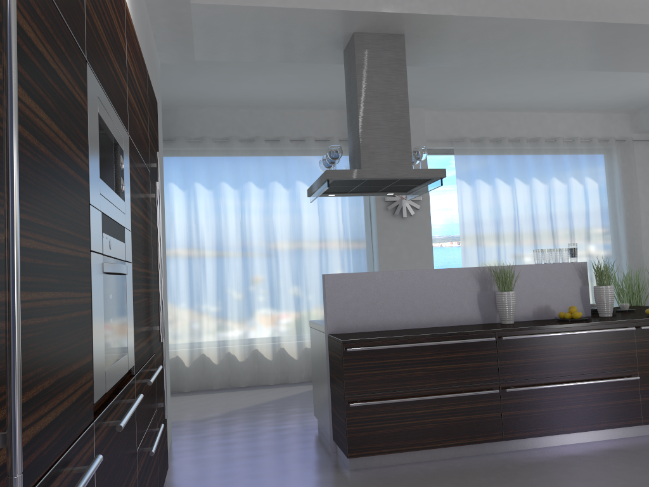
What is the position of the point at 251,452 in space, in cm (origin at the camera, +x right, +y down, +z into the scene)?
(-54, 156, 420)

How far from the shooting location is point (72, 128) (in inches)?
54.8

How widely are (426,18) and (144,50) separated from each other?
209cm

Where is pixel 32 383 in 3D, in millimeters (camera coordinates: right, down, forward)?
(-531, 254, 1023)

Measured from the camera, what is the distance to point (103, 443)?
163 cm

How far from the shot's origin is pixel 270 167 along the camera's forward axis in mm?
7186

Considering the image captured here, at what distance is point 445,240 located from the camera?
25.4 feet

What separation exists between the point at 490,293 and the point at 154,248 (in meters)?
2.61

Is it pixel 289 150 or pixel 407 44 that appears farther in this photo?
pixel 289 150

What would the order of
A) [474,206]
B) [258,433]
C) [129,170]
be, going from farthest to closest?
[474,206], [258,433], [129,170]

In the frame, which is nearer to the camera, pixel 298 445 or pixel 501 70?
pixel 298 445

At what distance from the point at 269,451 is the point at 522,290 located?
7.65ft

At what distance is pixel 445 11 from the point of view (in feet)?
13.9

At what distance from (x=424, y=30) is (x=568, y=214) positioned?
4.48m

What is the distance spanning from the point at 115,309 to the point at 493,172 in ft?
22.1

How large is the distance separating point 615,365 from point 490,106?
4.50 m

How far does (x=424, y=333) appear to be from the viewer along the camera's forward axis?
3845 mm

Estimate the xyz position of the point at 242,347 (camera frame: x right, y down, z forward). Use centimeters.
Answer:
(-101, 128, 689)

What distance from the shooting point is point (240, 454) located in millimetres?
4166

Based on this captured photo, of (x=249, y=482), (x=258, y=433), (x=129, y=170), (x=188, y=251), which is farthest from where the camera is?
(x=188, y=251)

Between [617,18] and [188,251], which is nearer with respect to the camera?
[617,18]

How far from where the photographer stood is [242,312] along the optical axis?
6929 mm

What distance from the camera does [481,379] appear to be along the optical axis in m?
3.86
